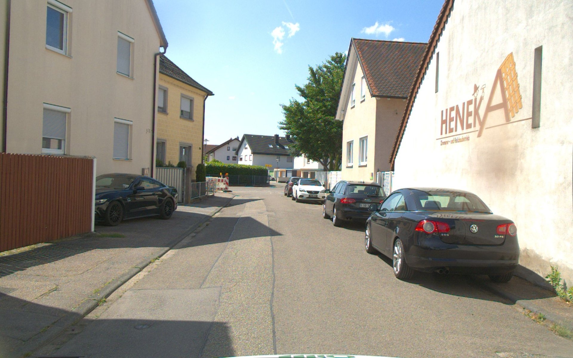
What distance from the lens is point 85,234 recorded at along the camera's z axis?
1114cm

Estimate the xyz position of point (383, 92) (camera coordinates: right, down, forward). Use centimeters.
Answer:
(411, -357, 2145)

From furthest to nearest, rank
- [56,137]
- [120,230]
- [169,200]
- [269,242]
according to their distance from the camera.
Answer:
1. [169,200]
2. [56,137]
3. [120,230]
4. [269,242]

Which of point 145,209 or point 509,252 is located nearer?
point 509,252

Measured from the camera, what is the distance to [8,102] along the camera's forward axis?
487 inches

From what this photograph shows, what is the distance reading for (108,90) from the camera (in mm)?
16452

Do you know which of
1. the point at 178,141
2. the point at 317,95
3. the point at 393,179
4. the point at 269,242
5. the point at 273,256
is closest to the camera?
the point at 273,256

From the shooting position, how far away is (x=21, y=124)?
1290 centimetres

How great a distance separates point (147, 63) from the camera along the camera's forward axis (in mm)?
18778

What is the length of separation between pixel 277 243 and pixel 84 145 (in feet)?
26.4

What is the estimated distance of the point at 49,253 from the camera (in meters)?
8.59

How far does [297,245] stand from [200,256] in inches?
93.6

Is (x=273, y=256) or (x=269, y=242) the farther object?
(x=269, y=242)

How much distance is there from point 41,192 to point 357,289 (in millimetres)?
6389

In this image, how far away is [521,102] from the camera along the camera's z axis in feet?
26.8

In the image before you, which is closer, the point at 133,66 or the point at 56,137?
the point at 56,137

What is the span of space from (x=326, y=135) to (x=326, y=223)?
2250 centimetres

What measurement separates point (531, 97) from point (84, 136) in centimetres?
1289

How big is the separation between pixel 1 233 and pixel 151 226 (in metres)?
5.37

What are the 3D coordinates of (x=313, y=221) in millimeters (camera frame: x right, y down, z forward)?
(750, 1473, 16426)

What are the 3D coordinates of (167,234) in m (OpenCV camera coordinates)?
(-3.13, 1.42, 12.18)

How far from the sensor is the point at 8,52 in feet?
40.4

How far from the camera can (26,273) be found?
275 inches
